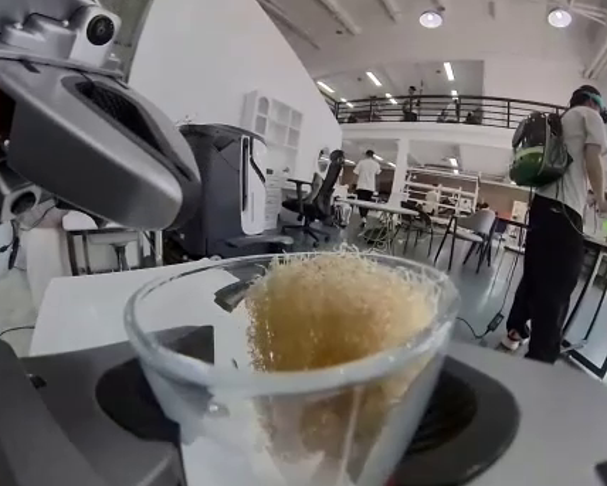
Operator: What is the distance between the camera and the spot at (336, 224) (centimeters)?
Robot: 368
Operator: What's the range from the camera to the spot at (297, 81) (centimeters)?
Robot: 301
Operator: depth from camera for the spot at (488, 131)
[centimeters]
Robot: 377
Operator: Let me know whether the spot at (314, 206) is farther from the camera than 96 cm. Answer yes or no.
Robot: Yes
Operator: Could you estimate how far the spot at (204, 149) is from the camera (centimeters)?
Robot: 127
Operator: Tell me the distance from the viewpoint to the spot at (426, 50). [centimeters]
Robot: 416
